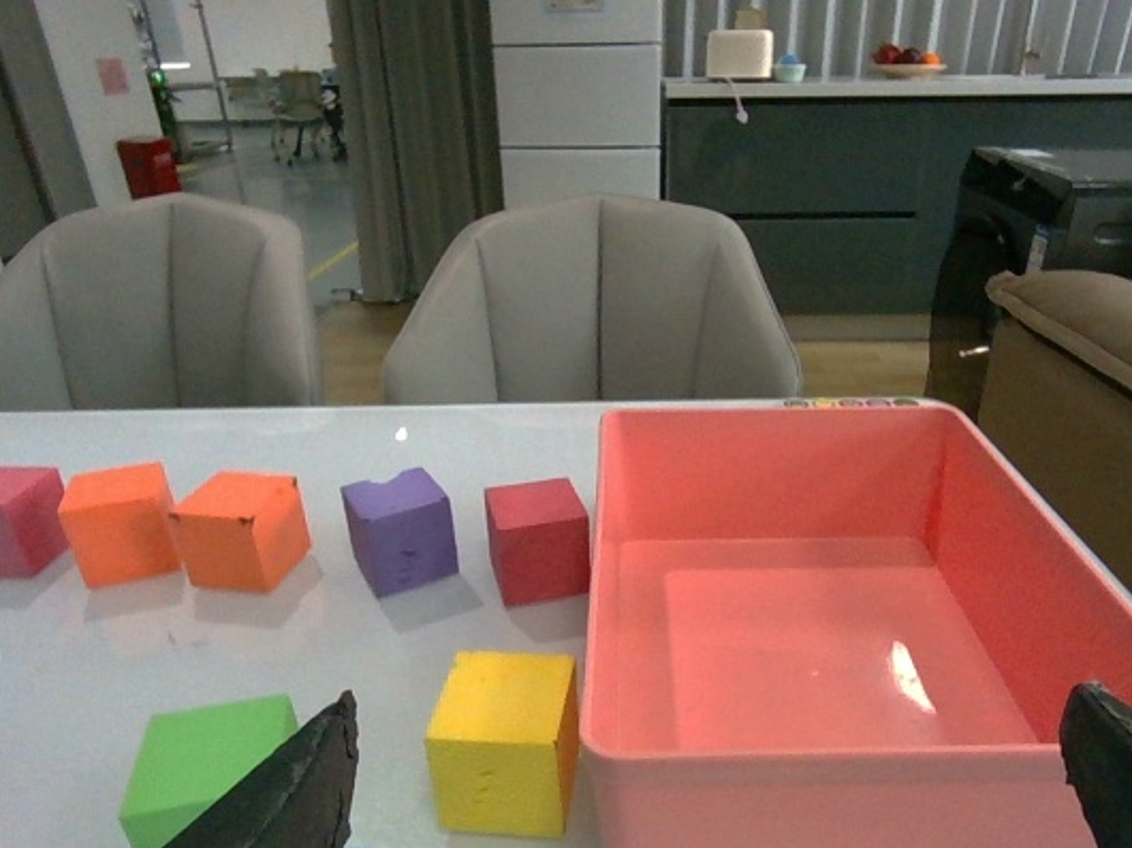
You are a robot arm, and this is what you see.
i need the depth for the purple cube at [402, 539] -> 56.5 centimetres
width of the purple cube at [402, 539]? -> 6.6 centimetres
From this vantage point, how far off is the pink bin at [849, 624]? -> 53.8 centimetres
